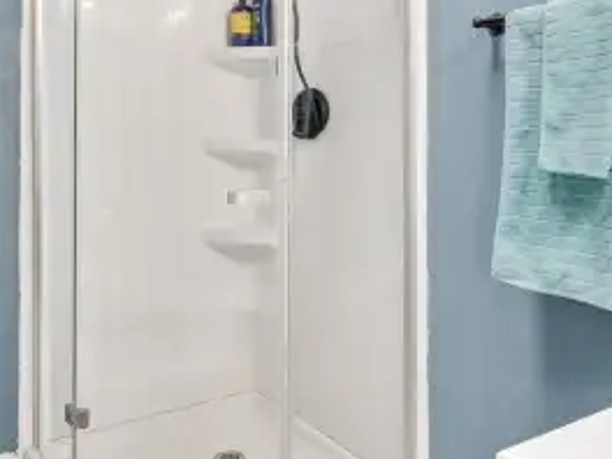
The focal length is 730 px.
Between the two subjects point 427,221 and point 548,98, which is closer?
point 548,98

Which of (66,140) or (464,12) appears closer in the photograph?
(464,12)

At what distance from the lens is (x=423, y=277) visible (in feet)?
7.04

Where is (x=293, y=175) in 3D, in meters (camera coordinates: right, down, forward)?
(-0.04, -0.17, 2.14)

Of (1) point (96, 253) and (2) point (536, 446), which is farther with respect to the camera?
(1) point (96, 253)

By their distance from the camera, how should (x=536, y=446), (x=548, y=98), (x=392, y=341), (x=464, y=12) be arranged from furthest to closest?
(x=392, y=341)
(x=464, y=12)
(x=548, y=98)
(x=536, y=446)

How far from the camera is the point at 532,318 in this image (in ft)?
6.15

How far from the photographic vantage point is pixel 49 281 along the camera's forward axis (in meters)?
2.35

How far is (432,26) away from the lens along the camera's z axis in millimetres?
2009

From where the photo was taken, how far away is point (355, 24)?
7.31 feet

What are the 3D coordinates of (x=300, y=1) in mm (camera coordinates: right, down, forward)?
(-19, -713, 2201)

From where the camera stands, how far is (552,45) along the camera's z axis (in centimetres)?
155

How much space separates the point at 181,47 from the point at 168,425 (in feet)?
4.35

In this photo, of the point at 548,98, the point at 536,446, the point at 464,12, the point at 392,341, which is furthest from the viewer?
the point at 392,341

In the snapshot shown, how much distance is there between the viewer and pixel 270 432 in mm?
2595

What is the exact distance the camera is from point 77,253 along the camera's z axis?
2277mm

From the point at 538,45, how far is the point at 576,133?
245 mm

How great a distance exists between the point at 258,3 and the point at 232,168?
1.85ft

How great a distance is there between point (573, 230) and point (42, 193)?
158 cm

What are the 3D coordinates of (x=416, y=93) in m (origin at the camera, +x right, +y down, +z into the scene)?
(0.31, -0.39, 2.06)

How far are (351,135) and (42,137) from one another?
0.99 meters

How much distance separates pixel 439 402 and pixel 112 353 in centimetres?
112

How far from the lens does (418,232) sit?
2.13m
